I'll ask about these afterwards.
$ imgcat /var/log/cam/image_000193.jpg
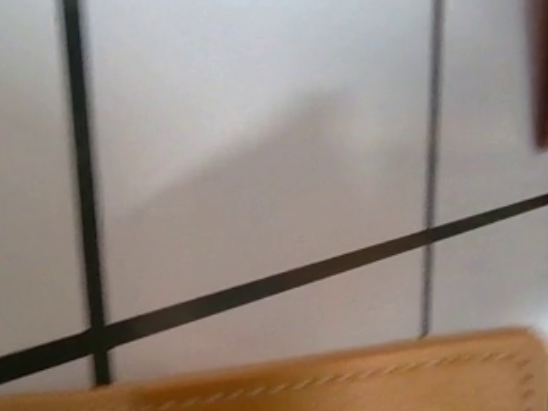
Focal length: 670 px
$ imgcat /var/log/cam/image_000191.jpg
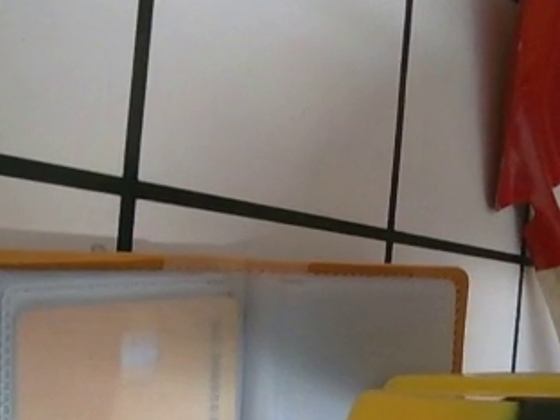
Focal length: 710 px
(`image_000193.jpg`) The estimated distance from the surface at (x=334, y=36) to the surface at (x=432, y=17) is 38 mm.
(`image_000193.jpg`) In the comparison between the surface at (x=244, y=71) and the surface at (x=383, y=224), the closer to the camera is the surface at (x=244, y=71).
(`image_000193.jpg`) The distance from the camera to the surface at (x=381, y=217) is 156 mm.
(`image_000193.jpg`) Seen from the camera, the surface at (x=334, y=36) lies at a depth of 137 mm.
